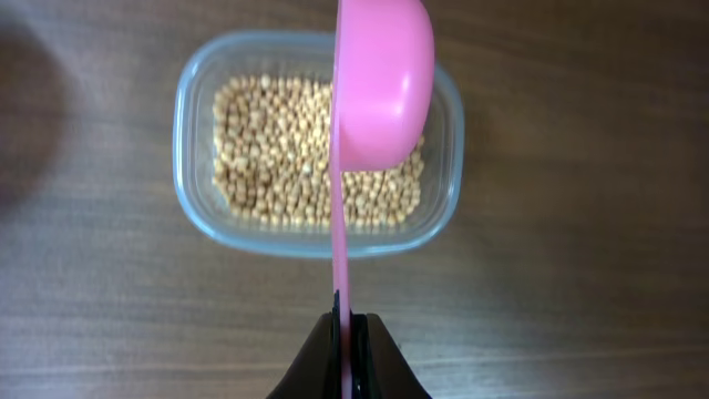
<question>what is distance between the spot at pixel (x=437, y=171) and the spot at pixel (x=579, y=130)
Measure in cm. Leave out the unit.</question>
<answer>17.5</answer>
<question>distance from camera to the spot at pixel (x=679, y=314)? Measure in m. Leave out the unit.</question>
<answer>0.347</answer>
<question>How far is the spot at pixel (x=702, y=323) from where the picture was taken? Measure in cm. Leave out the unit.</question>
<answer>35.3</answer>
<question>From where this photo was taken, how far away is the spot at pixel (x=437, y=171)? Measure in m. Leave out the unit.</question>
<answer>0.225</answer>
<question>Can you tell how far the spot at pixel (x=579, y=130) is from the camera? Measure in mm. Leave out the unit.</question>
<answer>312</answer>
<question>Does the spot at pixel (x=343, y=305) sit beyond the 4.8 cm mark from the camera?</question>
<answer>yes</answer>
